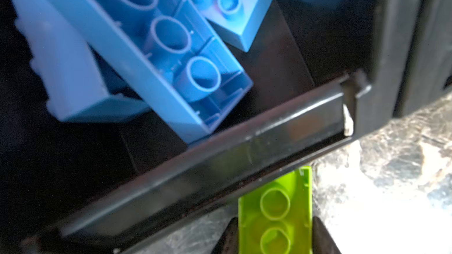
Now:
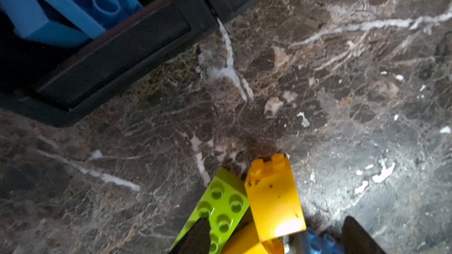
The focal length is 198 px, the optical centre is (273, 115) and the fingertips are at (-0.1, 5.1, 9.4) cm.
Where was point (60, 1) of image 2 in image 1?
[136, 69]
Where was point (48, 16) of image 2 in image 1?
[108, 87]
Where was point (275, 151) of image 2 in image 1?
out of view
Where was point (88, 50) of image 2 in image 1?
[171, 165]
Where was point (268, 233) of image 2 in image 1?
out of view
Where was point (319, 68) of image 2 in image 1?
out of view
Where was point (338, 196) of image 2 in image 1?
out of view
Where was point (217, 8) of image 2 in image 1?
[407, 106]
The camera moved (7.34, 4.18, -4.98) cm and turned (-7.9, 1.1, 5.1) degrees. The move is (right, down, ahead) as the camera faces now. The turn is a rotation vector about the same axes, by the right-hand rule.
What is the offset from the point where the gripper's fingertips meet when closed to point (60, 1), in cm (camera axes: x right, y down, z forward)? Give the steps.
In image 1: (136, 69)
Lens distortion: small
Corrected for the turn = (136, 69) rotated by (7.9, -1.1, -5.1) degrees = (120, 52)
Disparity in x = 120 - 60 = 60 px
Pixels from centre = 120 - 273 = -153 px
Depth = (focal length * move right - pixels from centre * move ahead) / disparity = (198 * 7.34 - (-153) * (-4.98)) / 60 = (1453.32 - 761.94) / 60 = 691.38 / 60 = 11.5 cm
Right of the camera ≈ -12.5 cm
Down from the camera ≈ -6.2 cm
From the fingertips = (right, down, depth) - fingertips = (-12.5, -6.2, 11.5) - (-0.1, 5.1, 9.4) = (-12.4, -11.3, 2.1) cm
Between the fingers? no
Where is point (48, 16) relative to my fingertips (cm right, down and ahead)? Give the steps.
In image 1: (108, 87)
Lens distortion: small, but non-square pixels can throw off triangulation
Estimated depth ≈ 11.6 cm
Right of the camera ≈ -13.3 cm
Down from the camera ≈ -5.4 cm
From the fingertips = (right, down, depth) - fingertips = (-13.3, -5.4, 11.6) - (-0.1, 5.1, 9.4) = (-13.2, -10.5, 2.2) cm
Between the fingers? no
